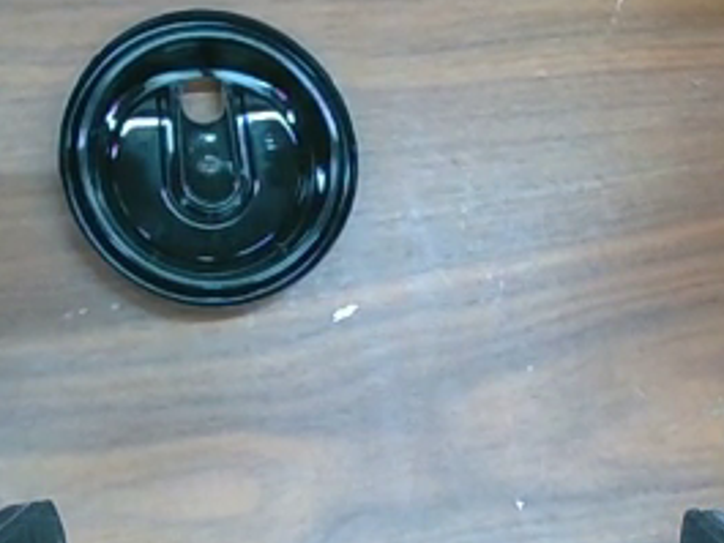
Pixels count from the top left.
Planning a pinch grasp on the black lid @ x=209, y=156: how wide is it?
8.8 cm
